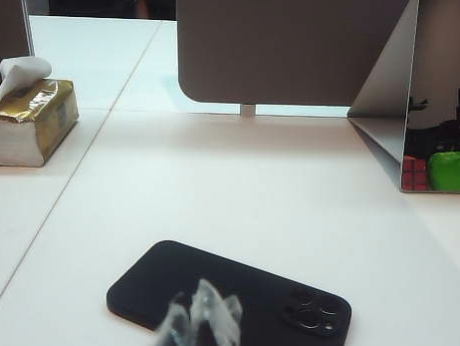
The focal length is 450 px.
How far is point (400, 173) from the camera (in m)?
0.482
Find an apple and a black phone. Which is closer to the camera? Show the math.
Apple: pixel (456, 171), depth ≈ 48.2 cm
Black phone: pixel (264, 334), depth ≈ 29.3 cm
Comparison: 29.3 < 48.2
Closer to the camera: black phone
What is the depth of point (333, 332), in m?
0.294
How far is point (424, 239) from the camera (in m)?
0.409
